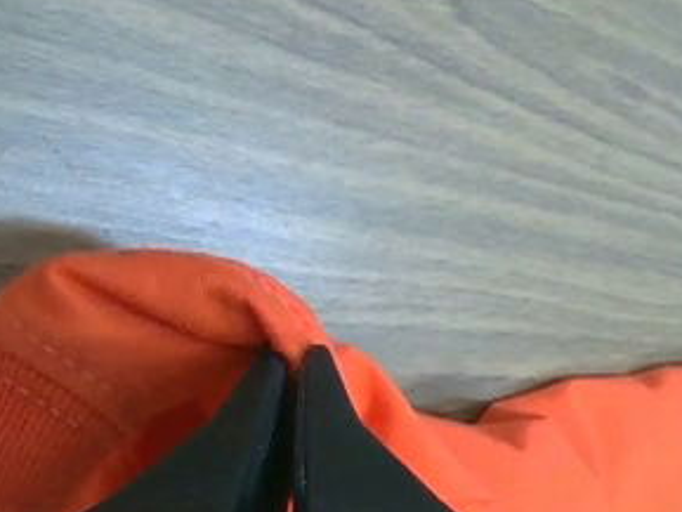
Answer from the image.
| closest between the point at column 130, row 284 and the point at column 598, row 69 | the point at column 130, row 284 |
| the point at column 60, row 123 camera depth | 156 mm |
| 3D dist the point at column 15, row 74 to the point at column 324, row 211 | 70 mm |
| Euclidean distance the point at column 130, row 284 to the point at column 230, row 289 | 15 mm |
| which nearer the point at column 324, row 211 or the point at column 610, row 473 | the point at column 324, row 211 |
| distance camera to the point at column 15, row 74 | 150 mm |
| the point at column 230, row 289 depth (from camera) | 145 mm |
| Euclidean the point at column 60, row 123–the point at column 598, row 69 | 155 mm |
